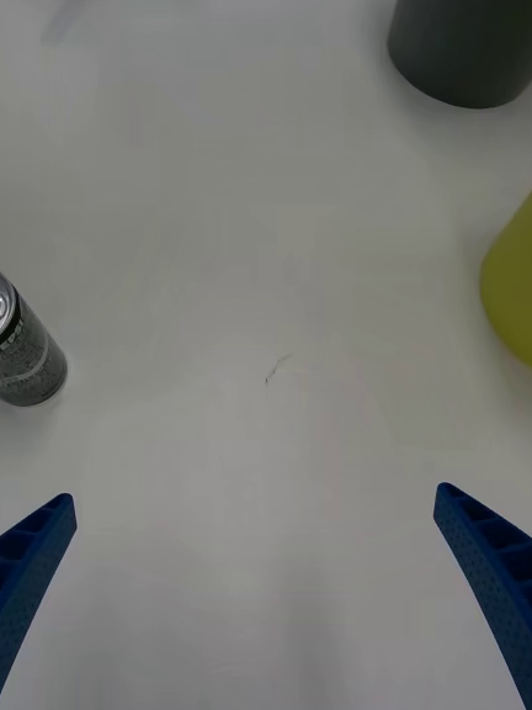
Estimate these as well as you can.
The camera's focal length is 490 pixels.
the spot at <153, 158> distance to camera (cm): 41.4
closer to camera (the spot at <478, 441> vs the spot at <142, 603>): spot at <142, 603>
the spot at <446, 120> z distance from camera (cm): 47.3
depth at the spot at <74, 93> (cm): 42.7
